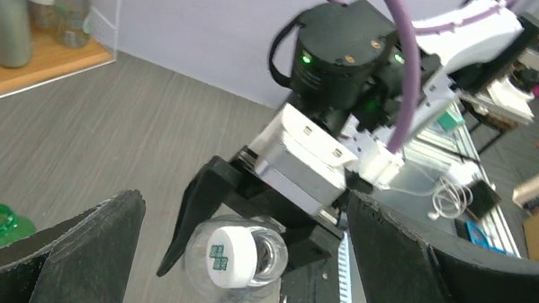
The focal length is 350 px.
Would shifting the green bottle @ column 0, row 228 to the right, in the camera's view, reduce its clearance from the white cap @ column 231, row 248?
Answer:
yes
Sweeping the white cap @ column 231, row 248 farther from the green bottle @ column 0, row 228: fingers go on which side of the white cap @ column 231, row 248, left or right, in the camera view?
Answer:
left
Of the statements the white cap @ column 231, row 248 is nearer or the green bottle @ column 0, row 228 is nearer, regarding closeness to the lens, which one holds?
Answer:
the white cap is nearer
